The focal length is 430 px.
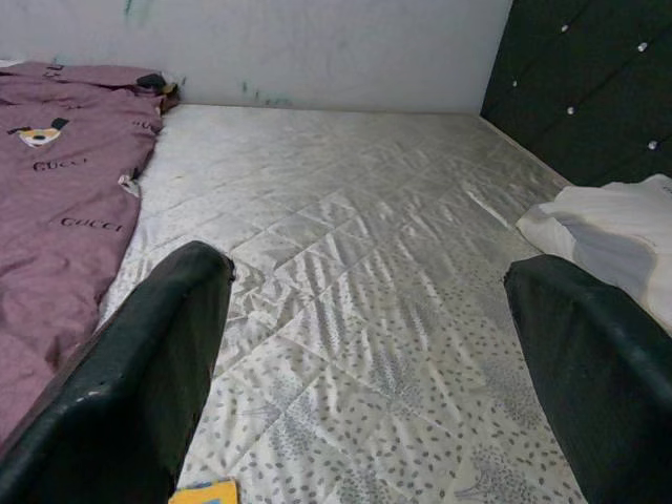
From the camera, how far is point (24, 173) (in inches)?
34.15

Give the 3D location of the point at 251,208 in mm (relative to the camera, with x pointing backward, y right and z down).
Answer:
(-899, -175, -84)

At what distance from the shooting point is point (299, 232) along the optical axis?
2.775 feet

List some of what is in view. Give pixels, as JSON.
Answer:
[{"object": "book", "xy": [205, 491]}]

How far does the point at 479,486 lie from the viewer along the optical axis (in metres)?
0.476

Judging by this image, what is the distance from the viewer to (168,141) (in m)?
1.120

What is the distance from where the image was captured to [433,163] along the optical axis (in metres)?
1.194

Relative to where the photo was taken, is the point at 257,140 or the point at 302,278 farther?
the point at 257,140

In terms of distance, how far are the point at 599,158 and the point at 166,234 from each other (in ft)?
3.427

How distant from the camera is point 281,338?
0.621 meters

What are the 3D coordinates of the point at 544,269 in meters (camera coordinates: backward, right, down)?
(-0.090, 0.044, 0.004)

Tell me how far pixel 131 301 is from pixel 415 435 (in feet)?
1.688

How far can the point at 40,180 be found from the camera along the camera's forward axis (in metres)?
0.854

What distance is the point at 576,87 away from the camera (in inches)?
45.10

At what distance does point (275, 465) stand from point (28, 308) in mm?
403

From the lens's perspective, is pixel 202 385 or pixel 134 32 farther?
pixel 134 32

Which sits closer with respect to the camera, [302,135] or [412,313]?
[412,313]

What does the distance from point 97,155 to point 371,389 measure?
0.789 meters
